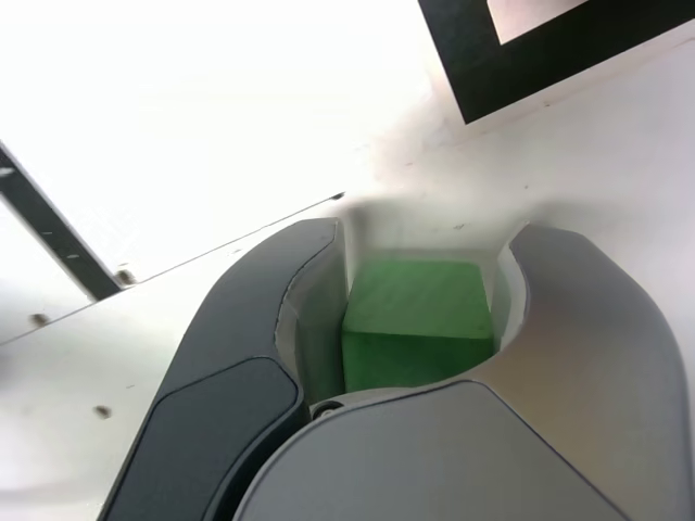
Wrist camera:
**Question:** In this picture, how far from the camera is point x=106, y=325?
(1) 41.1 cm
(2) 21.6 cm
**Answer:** (2)

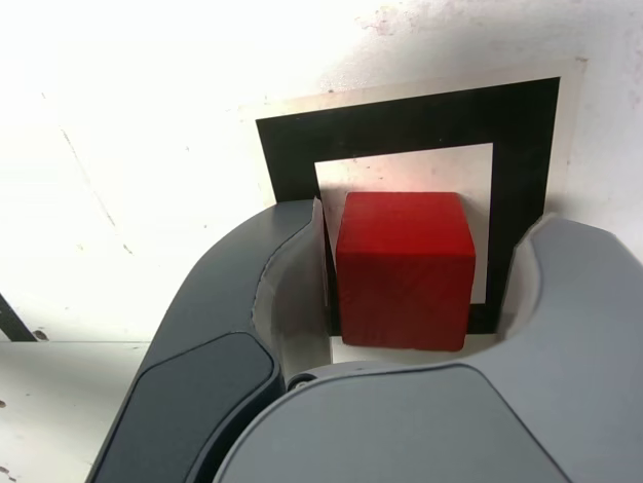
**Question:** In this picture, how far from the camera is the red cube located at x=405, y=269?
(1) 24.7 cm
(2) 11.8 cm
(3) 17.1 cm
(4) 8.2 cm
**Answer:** (2)

